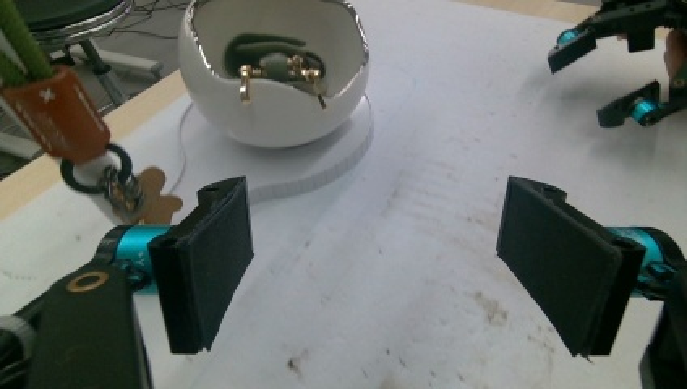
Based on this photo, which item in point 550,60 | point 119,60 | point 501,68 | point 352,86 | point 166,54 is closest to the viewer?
point 352,86

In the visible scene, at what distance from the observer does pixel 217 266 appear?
0.081 metres

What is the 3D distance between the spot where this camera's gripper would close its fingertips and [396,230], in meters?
0.130

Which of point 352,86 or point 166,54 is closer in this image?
point 352,86

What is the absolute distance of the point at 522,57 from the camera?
15.10 inches

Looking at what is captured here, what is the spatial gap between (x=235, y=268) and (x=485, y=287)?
0.170 meters

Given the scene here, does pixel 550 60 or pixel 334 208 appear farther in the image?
pixel 550 60

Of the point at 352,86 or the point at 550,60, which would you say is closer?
the point at 352,86

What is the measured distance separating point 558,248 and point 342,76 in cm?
22.5

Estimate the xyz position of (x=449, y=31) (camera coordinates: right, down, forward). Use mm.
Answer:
(129, -198, 426)

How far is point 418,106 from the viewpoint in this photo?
1.082ft

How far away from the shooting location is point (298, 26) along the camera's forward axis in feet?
0.936

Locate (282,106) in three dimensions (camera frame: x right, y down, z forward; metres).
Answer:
(-0.037, -0.054, 0.216)

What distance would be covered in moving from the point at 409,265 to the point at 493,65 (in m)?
0.266

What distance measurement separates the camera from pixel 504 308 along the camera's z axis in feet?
0.666

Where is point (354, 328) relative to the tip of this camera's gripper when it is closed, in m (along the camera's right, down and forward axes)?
(-0.004, 0.068, 0.085)

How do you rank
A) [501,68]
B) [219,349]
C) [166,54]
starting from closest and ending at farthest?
[219,349], [501,68], [166,54]

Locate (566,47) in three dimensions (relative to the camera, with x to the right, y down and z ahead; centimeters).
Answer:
(19.3, -12.8, 30.3)

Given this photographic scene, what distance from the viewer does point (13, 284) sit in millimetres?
222

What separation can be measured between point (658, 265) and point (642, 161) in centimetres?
26.9

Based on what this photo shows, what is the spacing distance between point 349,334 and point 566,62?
0.298 meters

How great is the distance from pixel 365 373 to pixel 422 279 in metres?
0.065

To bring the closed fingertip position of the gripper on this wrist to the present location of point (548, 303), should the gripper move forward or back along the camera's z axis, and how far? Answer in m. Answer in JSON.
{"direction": "back", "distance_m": 0.029}

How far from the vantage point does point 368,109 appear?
0.307 meters

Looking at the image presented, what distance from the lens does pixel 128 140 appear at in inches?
12.23

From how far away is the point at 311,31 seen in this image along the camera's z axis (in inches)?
11.27

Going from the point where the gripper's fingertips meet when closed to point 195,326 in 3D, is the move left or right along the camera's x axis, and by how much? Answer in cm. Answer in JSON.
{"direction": "left", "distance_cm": 4.0}
